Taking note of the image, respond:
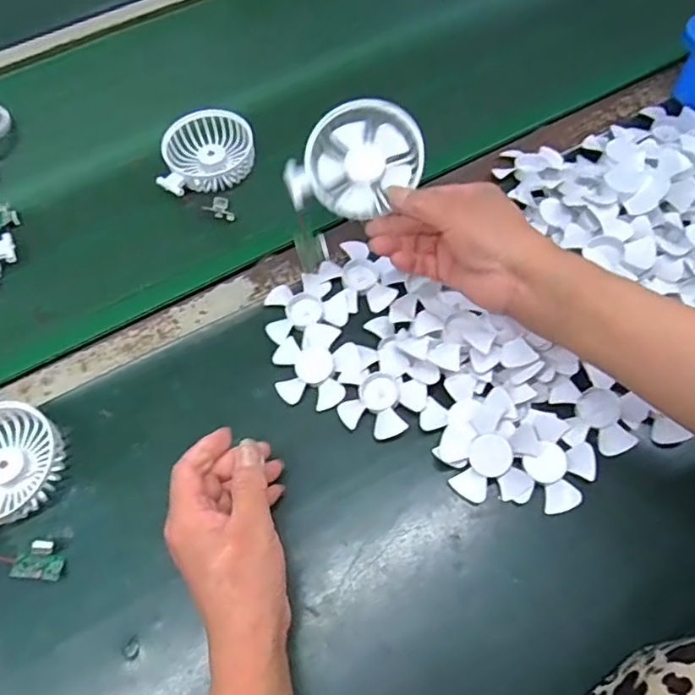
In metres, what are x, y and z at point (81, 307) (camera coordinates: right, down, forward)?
(-0.247, -0.037, 0.525)

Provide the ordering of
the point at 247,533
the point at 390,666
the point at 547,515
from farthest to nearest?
1. the point at 547,515
2. the point at 390,666
3. the point at 247,533

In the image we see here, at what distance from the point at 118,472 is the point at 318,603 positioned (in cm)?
18.7

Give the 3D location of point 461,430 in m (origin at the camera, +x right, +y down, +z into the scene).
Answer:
(0.088, 0.064, 0.438)

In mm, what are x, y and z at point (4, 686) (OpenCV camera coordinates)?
(-231, 228, 382)

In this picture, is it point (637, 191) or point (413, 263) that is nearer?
point (413, 263)

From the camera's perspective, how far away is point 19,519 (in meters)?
0.419

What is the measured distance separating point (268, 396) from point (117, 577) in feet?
0.566

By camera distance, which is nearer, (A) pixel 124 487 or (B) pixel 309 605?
(B) pixel 309 605

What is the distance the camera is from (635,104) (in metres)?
0.602

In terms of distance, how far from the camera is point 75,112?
0.640 m

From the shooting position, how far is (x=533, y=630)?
1.308ft

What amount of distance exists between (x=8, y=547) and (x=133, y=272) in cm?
25.5

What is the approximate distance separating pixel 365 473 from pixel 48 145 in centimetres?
50.5

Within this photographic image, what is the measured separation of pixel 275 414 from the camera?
46.5 cm

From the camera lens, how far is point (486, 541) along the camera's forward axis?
16.52 inches

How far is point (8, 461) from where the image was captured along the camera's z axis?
1.420 feet

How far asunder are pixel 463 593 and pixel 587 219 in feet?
1.070

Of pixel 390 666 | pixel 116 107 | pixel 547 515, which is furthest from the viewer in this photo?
pixel 116 107

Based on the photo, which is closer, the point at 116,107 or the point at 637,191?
the point at 637,191

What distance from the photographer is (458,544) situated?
41.9 cm

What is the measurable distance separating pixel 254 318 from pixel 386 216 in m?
0.144

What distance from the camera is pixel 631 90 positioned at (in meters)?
0.609
